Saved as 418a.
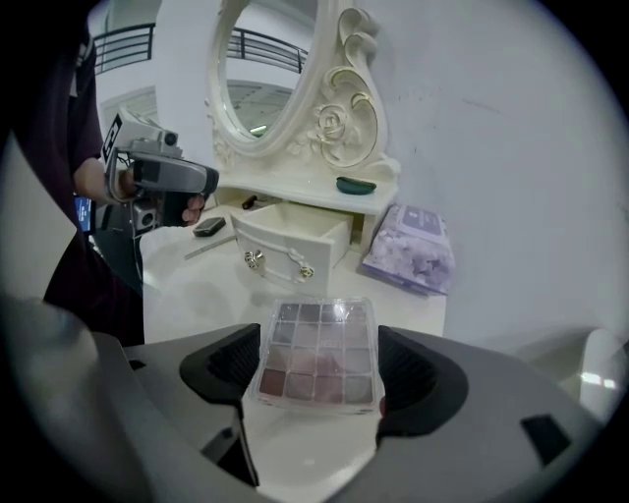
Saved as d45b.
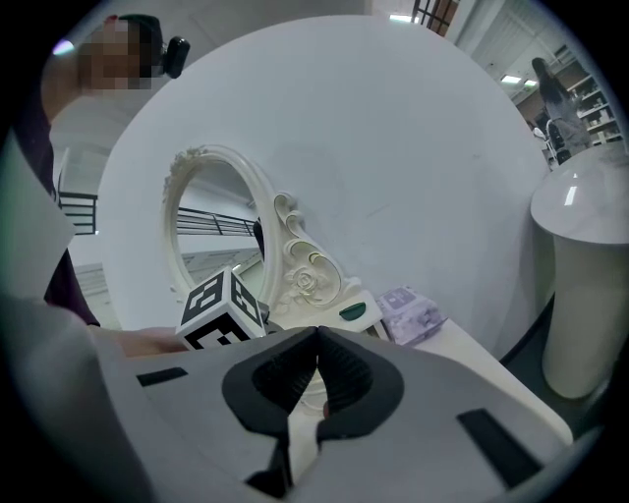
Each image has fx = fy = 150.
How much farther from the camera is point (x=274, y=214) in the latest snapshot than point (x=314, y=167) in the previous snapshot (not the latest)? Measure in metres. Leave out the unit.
0.067

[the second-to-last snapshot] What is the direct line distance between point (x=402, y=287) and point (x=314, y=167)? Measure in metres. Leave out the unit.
0.293

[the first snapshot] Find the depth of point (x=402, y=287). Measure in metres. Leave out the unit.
0.177

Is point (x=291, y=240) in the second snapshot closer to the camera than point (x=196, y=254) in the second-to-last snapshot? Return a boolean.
False

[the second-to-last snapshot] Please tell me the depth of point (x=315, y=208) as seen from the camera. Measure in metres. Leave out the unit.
0.231

